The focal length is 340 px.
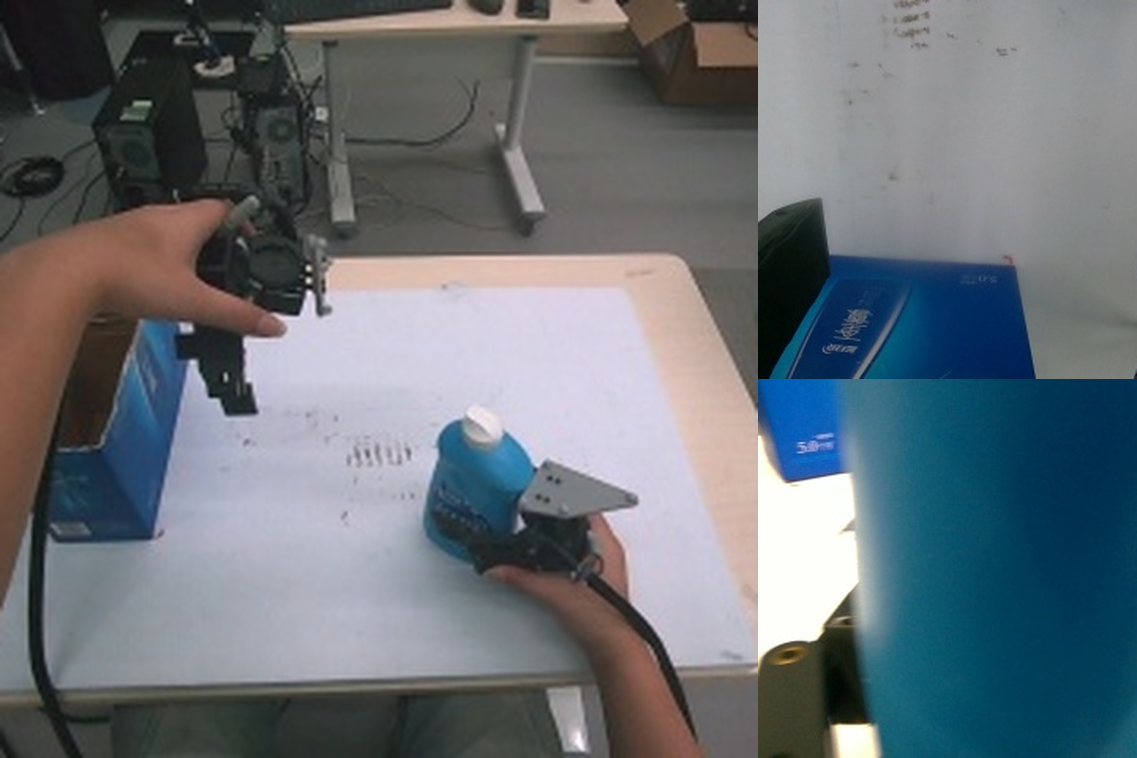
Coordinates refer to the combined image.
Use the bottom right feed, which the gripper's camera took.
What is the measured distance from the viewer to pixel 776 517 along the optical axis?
276 millimetres

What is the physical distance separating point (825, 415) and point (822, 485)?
0.210 feet

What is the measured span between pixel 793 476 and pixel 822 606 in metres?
0.20

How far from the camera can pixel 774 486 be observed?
330mm

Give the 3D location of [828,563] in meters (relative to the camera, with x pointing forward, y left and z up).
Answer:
(0.221, 0.075, 0.003)

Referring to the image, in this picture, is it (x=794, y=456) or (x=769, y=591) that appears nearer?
(x=769, y=591)

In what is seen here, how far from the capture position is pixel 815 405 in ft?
1.04

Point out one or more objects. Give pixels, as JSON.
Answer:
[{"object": "bottle wall", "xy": [1059, 575]}]

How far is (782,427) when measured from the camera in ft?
1.02

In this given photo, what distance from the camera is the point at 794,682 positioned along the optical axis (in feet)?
0.24

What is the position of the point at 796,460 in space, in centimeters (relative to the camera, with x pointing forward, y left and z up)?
(33.1, 14.2, 10.2)

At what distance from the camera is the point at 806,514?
28.2 cm

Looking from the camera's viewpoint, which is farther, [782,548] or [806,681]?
[782,548]

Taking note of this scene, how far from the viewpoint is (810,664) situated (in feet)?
0.26

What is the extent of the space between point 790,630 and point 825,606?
0.069 ft

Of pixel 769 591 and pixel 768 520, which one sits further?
pixel 768 520

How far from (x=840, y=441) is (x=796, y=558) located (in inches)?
6.58

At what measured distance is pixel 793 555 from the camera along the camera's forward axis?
229mm
